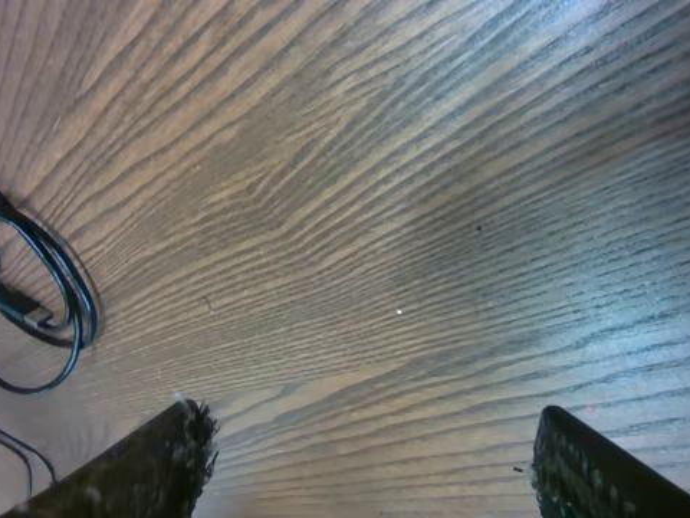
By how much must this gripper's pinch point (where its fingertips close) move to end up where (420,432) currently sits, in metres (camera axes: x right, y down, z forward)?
(0.027, 0.043, 0.112)

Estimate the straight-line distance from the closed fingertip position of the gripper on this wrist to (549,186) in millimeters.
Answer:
80

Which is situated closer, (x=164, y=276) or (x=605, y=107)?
(x=605, y=107)

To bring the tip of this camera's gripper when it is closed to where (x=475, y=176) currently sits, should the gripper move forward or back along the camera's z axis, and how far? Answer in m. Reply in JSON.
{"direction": "forward", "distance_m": 0.040}

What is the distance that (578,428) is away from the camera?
0.078 meters

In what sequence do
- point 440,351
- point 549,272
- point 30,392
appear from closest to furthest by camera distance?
1. point 549,272
2. point 440,351
3. point 30,392

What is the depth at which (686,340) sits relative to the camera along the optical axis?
126 millimetres

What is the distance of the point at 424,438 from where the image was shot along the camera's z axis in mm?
207

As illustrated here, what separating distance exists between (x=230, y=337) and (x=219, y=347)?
0.61 inches

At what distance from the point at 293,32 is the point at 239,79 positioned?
0.096 ft

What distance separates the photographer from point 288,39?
0.144 m

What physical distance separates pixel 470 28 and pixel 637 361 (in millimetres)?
110

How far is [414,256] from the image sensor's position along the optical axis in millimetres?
160

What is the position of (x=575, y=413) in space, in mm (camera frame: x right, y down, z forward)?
(81, 55, 159)

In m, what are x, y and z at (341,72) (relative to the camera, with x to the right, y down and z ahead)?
(-0.001, -0.056, 0.141)

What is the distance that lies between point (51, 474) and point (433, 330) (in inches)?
25.44

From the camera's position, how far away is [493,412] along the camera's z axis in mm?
178

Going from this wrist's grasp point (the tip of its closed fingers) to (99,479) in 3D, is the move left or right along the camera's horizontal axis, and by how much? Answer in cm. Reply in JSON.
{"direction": "left", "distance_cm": 4.0}

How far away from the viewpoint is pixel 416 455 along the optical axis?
0.710 feet

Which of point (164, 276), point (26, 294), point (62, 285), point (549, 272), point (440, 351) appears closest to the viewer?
point (549, 272)

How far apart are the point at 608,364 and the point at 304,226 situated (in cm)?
11.6

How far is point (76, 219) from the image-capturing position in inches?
10.36

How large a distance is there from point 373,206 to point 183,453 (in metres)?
0.100

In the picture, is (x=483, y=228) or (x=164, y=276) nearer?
(x=483, y=228)

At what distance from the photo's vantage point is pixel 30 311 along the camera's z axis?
360 millimetres

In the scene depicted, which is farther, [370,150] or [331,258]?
[331,258]

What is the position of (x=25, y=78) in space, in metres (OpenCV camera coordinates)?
(-0.146, -0.083, 0.222)
